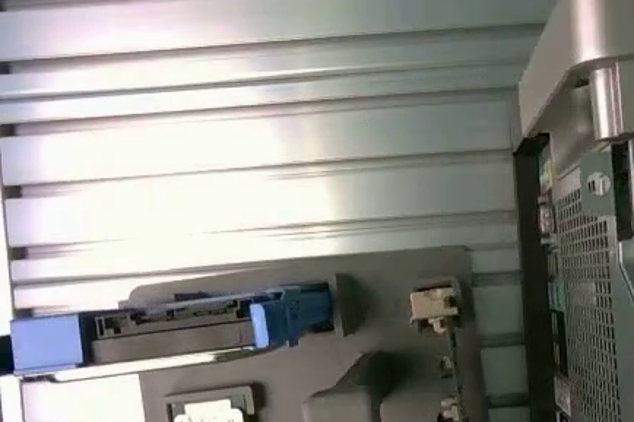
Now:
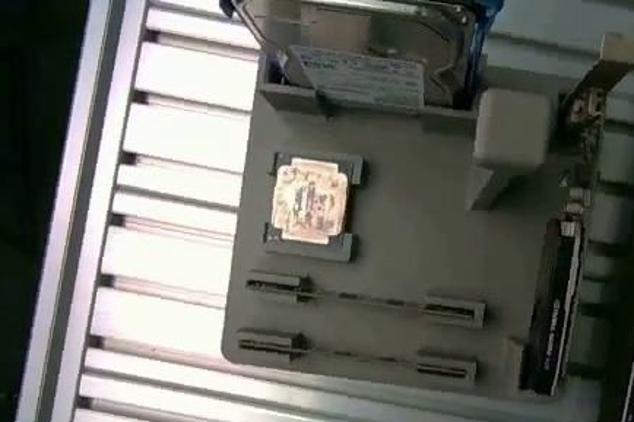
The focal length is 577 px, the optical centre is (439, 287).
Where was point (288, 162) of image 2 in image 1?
[182, 411]
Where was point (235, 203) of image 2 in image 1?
out of view
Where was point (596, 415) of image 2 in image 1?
out of view
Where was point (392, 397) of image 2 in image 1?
out of view
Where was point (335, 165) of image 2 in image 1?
[227, 402]
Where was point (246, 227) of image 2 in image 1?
out of view
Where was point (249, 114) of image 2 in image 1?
hidden
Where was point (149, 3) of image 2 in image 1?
[13, 283]
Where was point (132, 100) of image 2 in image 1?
[23, 378]
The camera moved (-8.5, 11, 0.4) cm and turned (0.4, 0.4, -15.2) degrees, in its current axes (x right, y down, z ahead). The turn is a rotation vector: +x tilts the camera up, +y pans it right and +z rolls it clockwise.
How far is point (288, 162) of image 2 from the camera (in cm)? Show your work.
Match in image 1: (182, 411)
Lens distortion: small
Corrected for the turn = (182, 411) rotated by (-0.4, -0.4, 15.2) degrees = (153, 343)
Shift in y = 343 - 162 = 181 px
Pixels from centre = 343 - 287 = 56 px
Depth = (focal length * move down - pixels from centre * move ahead) / shift = (577 * 11 - 56 * 0.4) / 181 = (6347 - 22.4) / 181 = 6324.6 / 181 = 34.9 cm
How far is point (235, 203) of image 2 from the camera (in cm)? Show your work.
Match in image 1: out of view, so can't triangulate
Estimated depth ~ 36.7 cm
